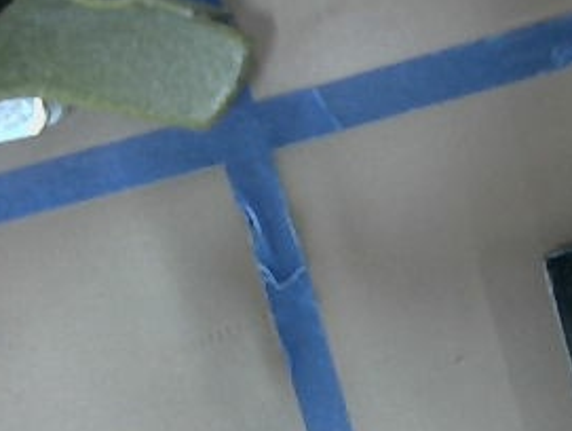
> Work out how far the spot at (499,129) is from the spot at (349,330). In centimetres, please.
5
> How far from the camera would you say the spot at (131,265) is (centimetres)?
21
> Let me know the depth of the spot at (526,178). In centimetres, please.
20
> Can you measure the spot at (131,265) to the spot at (28,113) (centimetres)?
4
